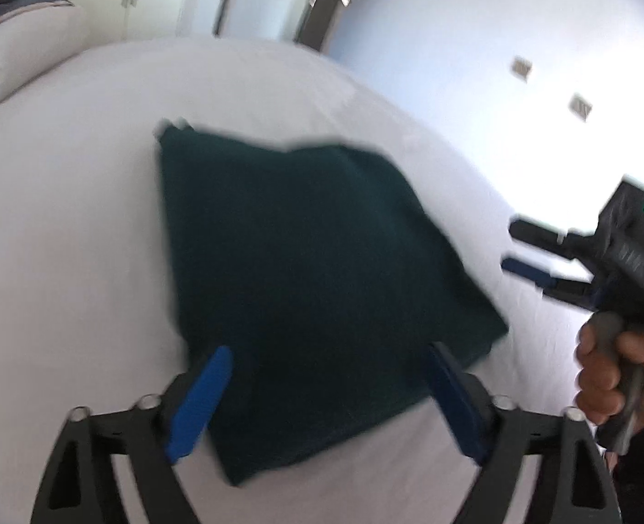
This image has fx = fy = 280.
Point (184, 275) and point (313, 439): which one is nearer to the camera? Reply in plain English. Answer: Point (313, 439), it seems.
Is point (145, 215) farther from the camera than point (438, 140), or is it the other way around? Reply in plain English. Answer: Farther: point (438, 140)
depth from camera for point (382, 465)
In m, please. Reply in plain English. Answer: Estimated at 0.153 m.
